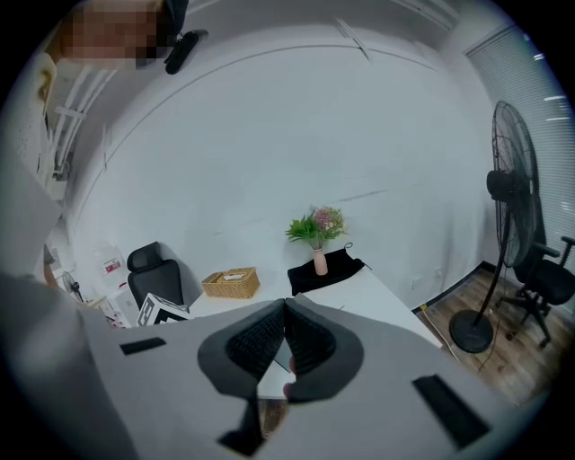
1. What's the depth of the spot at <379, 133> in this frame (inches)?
Roughly 22.1 inches from the viewpoint.
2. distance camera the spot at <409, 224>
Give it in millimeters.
Roughly 649 millimeters.
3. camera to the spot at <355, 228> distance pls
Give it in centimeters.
I'd estimate 67.3 centimeters.
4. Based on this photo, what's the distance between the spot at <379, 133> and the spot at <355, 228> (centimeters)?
Estimated: 55.6 centimeters.
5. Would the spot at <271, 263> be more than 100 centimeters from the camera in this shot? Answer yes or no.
No
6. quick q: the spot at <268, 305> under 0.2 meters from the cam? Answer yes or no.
Yes
